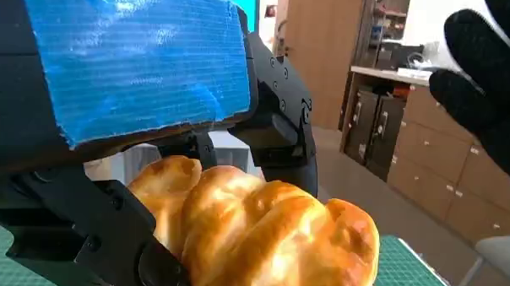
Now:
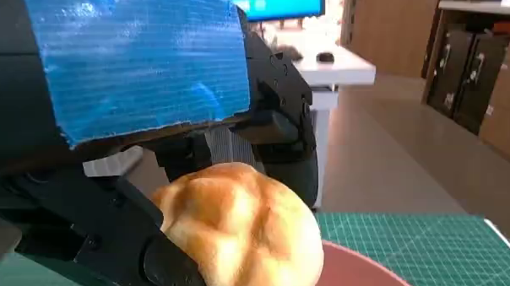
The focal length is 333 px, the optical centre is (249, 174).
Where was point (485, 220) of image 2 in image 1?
[398, 239]
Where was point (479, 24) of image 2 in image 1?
[382, 87]
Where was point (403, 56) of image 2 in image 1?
[322, 110]
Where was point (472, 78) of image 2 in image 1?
[379, 132]
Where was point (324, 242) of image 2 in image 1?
hidden
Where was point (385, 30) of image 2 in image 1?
[307, 86]
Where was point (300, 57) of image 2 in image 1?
hidden
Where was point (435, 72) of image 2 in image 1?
[349, 126]
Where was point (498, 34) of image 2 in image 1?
[397, 97]
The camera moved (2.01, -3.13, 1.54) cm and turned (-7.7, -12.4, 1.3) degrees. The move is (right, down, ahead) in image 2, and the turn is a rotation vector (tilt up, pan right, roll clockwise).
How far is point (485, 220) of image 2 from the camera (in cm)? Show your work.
Match in image 1: (398, 239)
Lens distortion: small
Without the rotation = (398, 239) rotated by (7.7, 12.4, -1.3) degrees = (493, 194)
Shift in y = 194 - 220 = -26 px
Pixels from centre = 194 - 174 = 20 px
Depth = (focal length * move down - pixels from centre * move ahead) / shift = (333 * (-3.13) - 20 * 1.54) / (-26) = (-1042.29 - 30.8) / (-26) = -1073.09 / (-26) = 41.3 cm
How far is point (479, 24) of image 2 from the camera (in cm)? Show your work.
Match in image 1: (382, 87)
Lens distortion: small
Without the rotation = (382, 87) rotated by (7.7, 12.4, -1.3) degrees = (482, 18)
Shift in y = 18 - 24 = -6 px, too small to triangulate
Estimated depth ~ 216.1 cm
